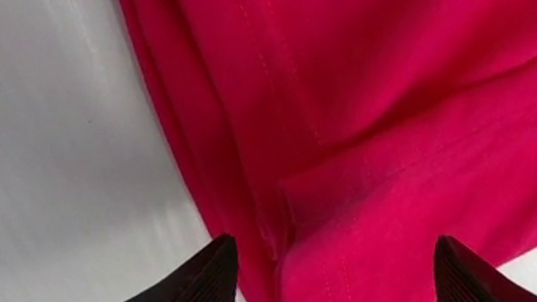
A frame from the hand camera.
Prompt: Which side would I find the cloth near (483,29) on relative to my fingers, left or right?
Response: right

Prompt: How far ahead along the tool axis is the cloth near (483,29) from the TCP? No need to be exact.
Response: 0.07 meters

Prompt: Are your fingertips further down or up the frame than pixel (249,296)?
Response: up

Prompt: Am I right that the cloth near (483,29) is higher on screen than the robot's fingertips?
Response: yes

